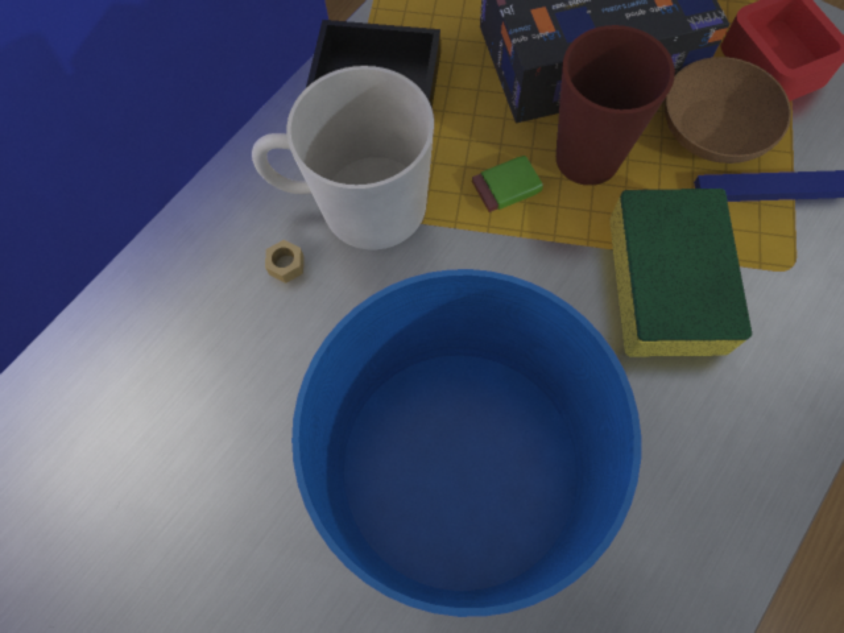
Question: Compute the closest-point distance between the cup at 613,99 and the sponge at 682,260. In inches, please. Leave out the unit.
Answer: 1.0

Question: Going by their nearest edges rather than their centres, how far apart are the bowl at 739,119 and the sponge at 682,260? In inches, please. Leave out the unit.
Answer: 1.4

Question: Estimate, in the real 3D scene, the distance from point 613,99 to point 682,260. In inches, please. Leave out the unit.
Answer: 5.4

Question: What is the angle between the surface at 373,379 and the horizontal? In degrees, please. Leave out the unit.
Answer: 86

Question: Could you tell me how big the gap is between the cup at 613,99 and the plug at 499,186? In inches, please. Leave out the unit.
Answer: 0.8

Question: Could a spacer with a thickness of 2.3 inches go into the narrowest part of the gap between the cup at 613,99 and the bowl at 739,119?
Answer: No

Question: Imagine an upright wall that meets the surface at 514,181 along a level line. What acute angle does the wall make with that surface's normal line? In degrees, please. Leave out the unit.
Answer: 0

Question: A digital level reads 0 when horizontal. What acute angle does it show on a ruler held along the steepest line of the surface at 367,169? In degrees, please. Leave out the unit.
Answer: 0

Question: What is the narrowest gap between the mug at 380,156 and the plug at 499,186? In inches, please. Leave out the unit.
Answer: 1.4

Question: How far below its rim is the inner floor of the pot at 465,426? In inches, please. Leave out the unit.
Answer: 4.9

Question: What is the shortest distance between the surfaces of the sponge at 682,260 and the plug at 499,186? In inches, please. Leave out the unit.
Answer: 2.2

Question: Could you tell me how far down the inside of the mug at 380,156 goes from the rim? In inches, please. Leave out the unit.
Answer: 3.6

